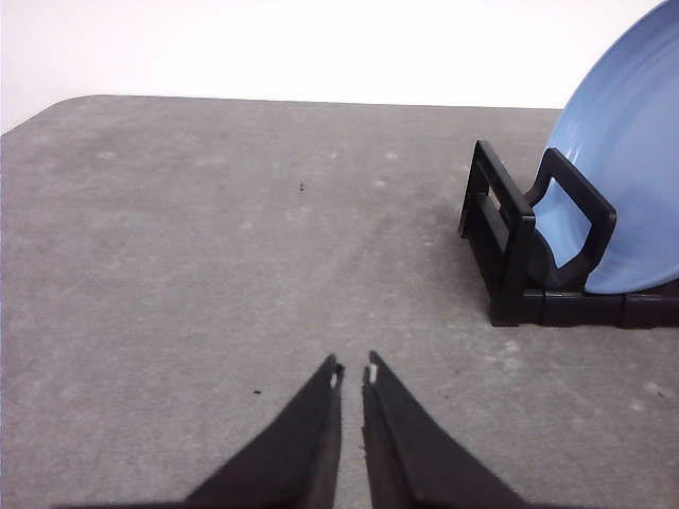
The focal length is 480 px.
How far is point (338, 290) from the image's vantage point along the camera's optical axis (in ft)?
1.094

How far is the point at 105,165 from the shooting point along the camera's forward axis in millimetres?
490

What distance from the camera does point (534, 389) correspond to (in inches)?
10.46

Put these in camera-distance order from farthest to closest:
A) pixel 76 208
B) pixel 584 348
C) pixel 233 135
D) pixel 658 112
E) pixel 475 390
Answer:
pixel 233 135 → pixel 76 208 → pixel 658 112 → pixel 584 348 → pixel 475 390

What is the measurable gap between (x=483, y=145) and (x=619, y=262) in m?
0.123

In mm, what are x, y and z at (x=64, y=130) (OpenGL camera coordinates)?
(-340, 145, -570)

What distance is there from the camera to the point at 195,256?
0.361 metres

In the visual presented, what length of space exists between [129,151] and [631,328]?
498mm

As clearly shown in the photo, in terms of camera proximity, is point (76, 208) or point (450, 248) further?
point (76, 208)

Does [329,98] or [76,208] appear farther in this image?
[329,98]

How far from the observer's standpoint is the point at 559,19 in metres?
0.648

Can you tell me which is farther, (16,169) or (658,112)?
(16,169)

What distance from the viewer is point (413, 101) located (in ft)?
2.323

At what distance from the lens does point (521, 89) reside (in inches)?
27.51

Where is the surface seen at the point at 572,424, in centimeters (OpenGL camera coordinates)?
(11.1, -8.7, -24.7)

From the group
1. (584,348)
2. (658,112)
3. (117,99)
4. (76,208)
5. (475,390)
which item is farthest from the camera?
(117,99)

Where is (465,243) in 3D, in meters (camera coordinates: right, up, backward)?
(0.091, 0.009, -0.392)

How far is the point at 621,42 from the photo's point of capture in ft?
1.155

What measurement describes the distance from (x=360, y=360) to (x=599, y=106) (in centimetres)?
27.2

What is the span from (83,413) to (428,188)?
0.346 metres

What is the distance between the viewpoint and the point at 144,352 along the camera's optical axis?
27.7 cm

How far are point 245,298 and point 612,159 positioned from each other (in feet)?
0.930

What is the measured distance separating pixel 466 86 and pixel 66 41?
1.838 ft
